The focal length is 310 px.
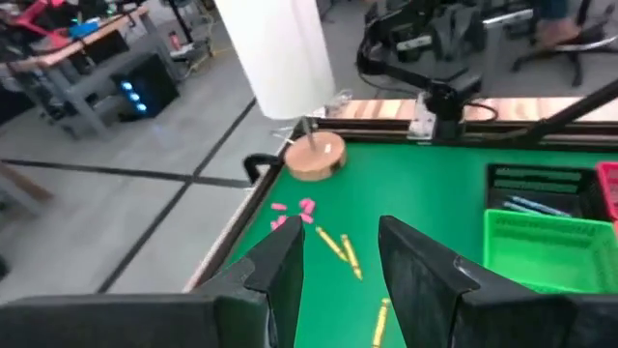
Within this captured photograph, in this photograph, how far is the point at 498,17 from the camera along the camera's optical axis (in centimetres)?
41.7

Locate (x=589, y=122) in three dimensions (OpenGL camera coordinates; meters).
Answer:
(0.519, 0.102, -0.577)

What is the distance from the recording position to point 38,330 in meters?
0.036

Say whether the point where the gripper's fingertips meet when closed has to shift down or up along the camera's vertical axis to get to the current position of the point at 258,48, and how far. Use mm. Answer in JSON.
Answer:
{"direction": "up", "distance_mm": 224}

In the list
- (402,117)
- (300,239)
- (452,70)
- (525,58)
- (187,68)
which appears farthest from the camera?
(187,68)

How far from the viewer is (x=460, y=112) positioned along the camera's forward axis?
2.015ft

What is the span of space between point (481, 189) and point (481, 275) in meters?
0.575

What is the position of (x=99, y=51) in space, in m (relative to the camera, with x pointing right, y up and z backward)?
(-2.014, 1.188, -2.940)

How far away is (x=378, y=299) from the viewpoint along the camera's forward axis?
47.6 centimetres

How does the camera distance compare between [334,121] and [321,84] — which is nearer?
[321,84]

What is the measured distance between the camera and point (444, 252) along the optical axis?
76 mm

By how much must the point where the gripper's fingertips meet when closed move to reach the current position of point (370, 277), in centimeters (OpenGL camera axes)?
(8.5, -14.4, -39.4)

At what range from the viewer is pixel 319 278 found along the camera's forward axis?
0.528 m

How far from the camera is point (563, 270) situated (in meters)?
0.430

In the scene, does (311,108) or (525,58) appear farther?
(525,58)

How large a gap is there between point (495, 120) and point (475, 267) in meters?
0.693

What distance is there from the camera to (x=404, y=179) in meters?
0.638

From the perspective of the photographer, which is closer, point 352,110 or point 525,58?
point 352,110

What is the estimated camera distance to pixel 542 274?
0.433 metres

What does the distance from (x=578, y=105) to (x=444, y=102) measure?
0.211 metres

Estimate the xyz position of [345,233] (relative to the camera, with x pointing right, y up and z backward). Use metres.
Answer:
(0.062, -0.105, -0.580)

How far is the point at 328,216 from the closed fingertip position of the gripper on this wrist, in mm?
516

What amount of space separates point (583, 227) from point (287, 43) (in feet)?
1.657

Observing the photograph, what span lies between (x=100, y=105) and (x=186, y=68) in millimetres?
1275

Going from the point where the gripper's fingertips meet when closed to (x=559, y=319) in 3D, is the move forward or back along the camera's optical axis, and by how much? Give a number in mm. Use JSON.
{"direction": "back", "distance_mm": 72}

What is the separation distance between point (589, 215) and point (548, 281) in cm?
14.3

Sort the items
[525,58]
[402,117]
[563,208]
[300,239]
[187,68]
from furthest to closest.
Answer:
[187,68]
[525,58]
[402,117]
[563,208]
[300,239]
